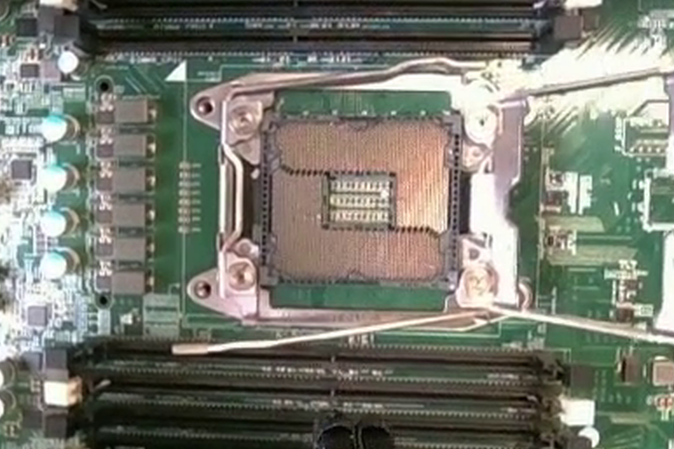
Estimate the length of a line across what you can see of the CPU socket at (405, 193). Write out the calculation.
True size ≈ 8.4 cm
Endpoints: (220, 193), (508, 193)
Apparent size = 508 - 220 = 288 px
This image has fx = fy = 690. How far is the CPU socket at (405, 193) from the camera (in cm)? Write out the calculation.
Distance from the camera = focal length * true size / apparent size = 690 * 8.4 / 288 = 20.1 cm
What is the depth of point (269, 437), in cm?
21.2
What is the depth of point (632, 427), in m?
0.204
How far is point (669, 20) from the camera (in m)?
0.198
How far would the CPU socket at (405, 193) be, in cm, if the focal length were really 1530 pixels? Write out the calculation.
Distance from the camera = focal length * true size / apparent size = 1530 * 8.4 / 288 = 44.6 cm
